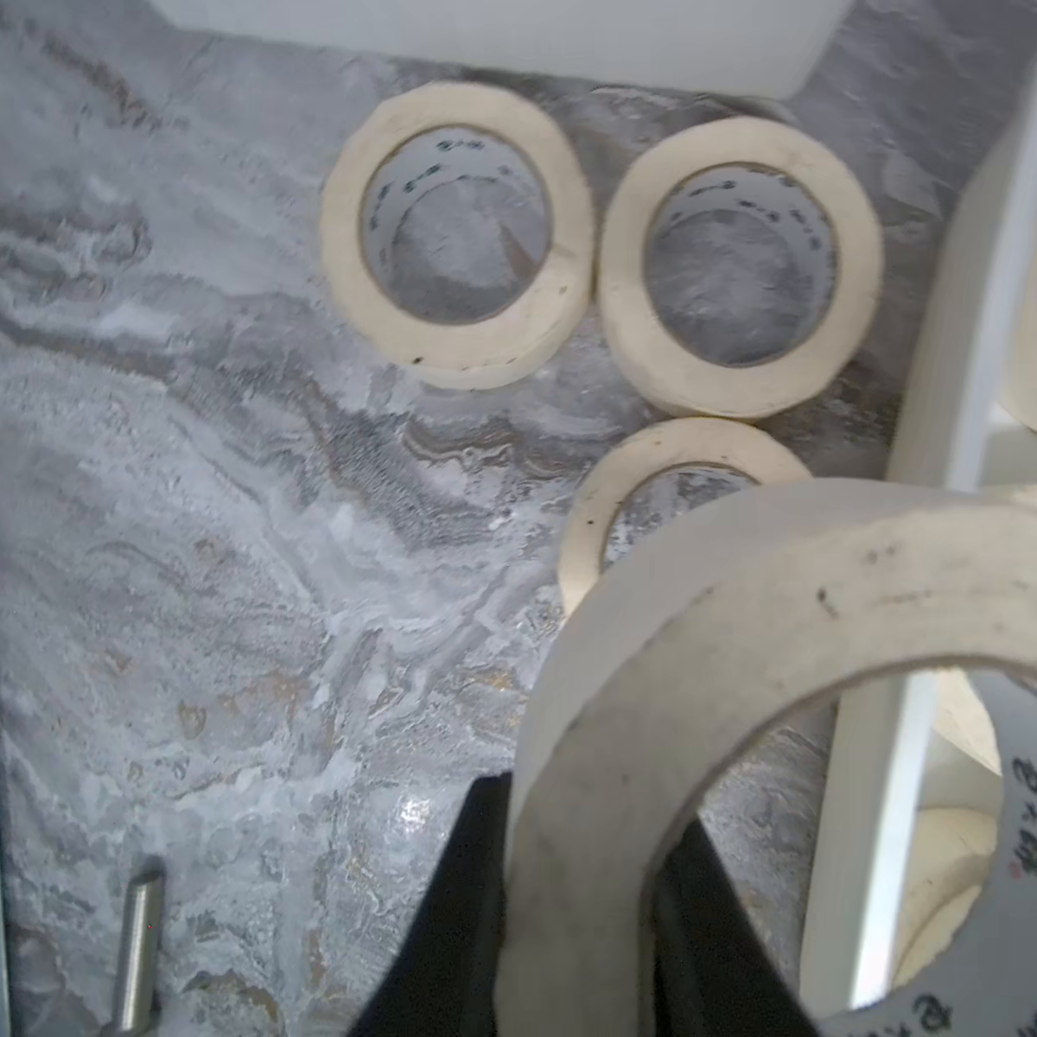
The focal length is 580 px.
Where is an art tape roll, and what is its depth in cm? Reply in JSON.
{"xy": [453, 131], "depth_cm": 24.9}
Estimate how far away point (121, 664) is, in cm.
26.6
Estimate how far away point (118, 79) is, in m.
0.284
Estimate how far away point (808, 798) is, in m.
0.257
